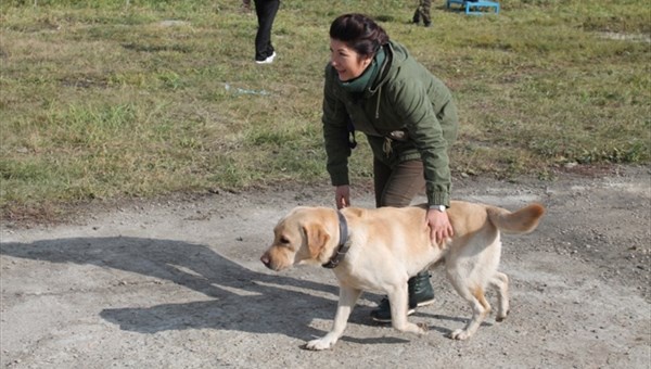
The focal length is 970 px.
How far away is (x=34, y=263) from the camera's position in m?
5.75

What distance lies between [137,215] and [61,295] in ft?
4.56

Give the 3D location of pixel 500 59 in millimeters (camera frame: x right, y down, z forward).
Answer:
(2438, -1743, 13445)

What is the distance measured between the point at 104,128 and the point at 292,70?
3.93m

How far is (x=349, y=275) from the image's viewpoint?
4.37m

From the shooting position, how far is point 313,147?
8398 mm

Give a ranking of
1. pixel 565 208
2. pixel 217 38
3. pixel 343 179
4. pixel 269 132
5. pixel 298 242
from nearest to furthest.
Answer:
pixel 298 242, pixel 343 179, pixel 565 208, pixel 269 132, pixel 217 38

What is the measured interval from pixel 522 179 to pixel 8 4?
11553mm

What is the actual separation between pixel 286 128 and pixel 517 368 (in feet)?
15.2

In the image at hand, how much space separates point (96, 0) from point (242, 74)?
7086 millimetres

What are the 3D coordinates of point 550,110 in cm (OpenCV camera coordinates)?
(237, -78, 1016)

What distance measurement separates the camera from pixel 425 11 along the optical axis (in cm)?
1736

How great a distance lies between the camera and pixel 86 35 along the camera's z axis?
14.0 m

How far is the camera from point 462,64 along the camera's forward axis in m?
13.1

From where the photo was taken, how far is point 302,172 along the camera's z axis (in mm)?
7598

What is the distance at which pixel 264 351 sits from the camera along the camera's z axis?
4.67m

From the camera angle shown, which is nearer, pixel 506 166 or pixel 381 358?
pixel 381 358

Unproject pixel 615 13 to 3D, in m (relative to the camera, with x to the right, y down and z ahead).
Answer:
(5.97, -3.51, 19.88)

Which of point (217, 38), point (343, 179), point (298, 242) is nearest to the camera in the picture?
point (298, 242)

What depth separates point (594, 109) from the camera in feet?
33.7

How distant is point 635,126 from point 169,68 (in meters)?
5.51

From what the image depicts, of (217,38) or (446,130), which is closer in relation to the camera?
(446,130)

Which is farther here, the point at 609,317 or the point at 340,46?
the point at 609,317
